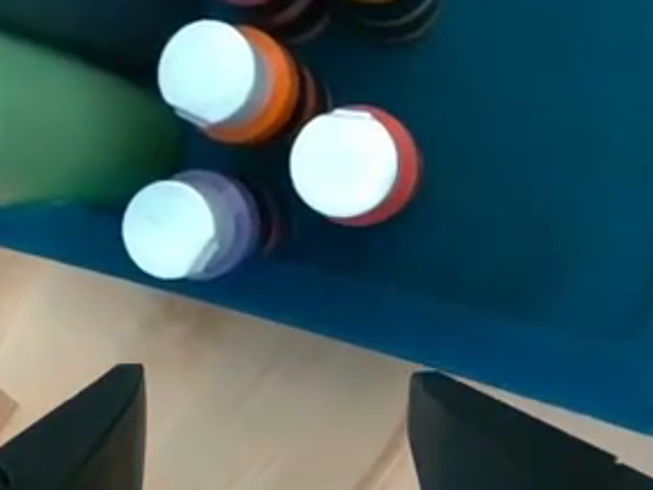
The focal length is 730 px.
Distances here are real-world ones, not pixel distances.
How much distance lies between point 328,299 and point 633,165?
0.379ft

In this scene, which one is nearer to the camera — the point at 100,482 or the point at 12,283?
the point at 100,482

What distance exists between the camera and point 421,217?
0.938 ft

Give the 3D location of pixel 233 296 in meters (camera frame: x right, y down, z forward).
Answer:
(-0.031, 0.017, 0.239)

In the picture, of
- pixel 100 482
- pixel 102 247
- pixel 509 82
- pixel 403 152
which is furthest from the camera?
pixel 509 82

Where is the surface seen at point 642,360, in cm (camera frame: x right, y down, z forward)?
(10.4, 3.9, 26.2)

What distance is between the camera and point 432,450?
3.90 inches

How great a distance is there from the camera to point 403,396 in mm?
292

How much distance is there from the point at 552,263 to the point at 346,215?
0.12 meters

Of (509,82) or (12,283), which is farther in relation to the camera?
(12,283)

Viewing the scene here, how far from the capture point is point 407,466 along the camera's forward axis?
293mm

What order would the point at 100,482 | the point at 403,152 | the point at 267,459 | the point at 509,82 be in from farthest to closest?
1. the point at 267,459
2. the point at 509,82
3. the point at 403,152
4. the point at 100,482

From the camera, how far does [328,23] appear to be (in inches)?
11.20

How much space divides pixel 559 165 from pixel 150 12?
15.4cm

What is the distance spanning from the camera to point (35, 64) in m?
0.18

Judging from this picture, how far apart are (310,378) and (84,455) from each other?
0.748ft

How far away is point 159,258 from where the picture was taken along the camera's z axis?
19.7 cm

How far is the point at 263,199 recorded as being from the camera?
238 mm

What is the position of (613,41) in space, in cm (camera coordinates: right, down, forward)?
(9.7, -7.0, 27.3)

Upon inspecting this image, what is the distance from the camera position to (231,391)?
0.30 meters

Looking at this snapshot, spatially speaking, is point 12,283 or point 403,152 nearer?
point 403,152

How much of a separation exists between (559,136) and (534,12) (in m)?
0.04

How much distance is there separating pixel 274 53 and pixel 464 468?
0.14 metres
